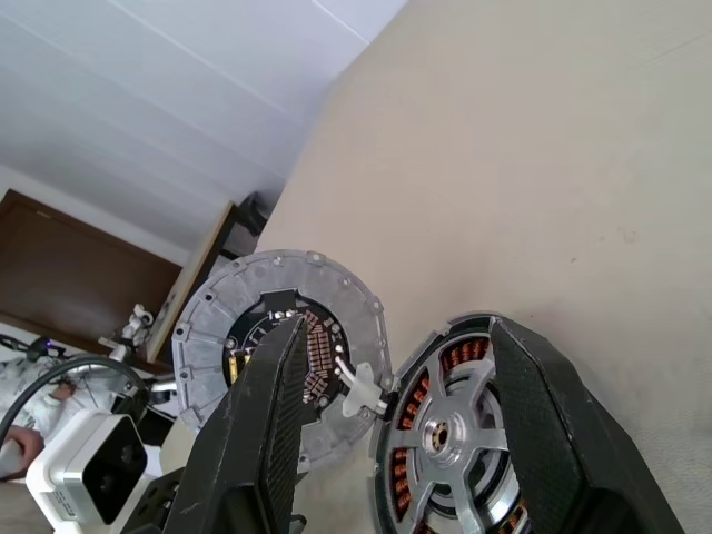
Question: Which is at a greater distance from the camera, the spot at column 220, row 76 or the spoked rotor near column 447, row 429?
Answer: the spot at column 220, row 76

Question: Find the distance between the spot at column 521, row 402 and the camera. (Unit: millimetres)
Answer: 83 millimetres

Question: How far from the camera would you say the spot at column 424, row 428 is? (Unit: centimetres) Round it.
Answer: 15 centimetres

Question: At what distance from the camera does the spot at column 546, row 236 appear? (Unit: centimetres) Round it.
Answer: 19 centimetres

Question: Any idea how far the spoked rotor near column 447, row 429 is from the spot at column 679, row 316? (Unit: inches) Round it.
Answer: 3 inches

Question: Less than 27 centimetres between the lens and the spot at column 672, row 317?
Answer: yes

